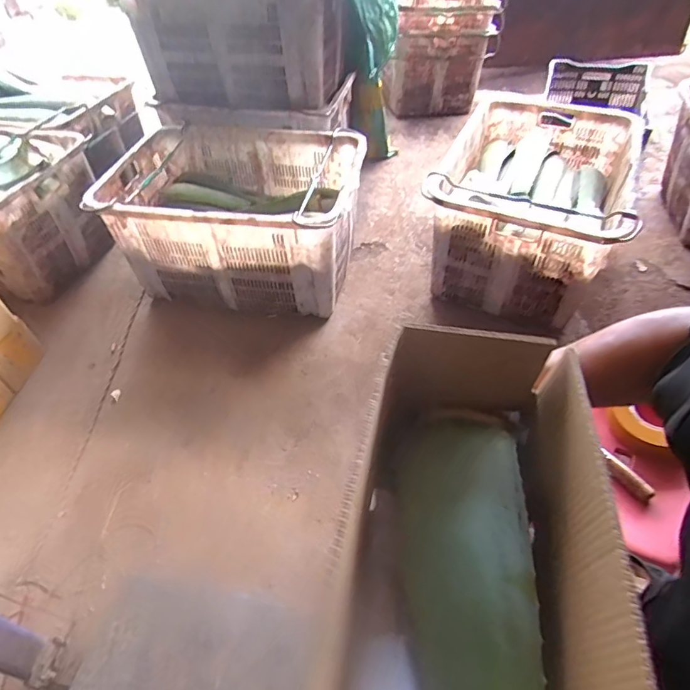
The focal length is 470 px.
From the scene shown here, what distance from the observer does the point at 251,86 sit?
1.56m

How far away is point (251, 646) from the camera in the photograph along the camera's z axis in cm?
76.1

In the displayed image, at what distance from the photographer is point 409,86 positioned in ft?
8.05

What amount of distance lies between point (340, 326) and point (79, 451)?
29.21 inches

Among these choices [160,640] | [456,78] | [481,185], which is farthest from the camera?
[456,78]

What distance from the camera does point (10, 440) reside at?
116.3 cm

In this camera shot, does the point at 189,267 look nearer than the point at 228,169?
Yes

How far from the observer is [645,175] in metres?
2.13

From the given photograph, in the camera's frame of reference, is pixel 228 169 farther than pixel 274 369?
Yes

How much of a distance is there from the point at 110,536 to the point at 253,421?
0.39 meters

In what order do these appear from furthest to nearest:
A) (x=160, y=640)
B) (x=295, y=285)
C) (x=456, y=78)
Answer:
1. (x=456, y=78)
2. (x=295, y=285)
3. (x=160, y=640)

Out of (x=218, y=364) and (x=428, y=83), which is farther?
(x=428, y=83)

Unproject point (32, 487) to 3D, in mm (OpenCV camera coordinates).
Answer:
(-707, 322, 1067)

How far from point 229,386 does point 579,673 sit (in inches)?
42.61

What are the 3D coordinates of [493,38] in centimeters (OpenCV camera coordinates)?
(75.7, -156.4, 240.2)

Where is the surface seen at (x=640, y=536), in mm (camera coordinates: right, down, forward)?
(444, 288, 709)

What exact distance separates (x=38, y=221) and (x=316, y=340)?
91.7cm

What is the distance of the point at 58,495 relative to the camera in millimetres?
1041

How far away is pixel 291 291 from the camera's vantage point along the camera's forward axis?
1.31 meters

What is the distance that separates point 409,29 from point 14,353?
7.038ft

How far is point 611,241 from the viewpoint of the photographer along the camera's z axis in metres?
1.04

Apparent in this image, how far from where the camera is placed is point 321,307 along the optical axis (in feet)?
4.50

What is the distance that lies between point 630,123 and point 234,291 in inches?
54.30
